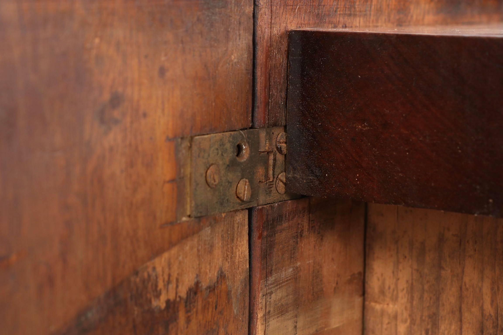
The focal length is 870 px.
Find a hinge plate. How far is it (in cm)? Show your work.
Position in the image: (236, 168)
Opposite edges: (189, 189), (285, 151)
Span in pixels = √((285 − 189)² + (189 − 151)²) = 103 px
Physical span ≈ 5.0 cm
Distance from the camera = focal length × physical span ÷ span in pixels = 870 × 5.0 ÷ 103 = 42.2 cm
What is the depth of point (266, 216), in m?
0.448
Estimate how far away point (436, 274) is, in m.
0.511
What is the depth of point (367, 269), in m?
0.540
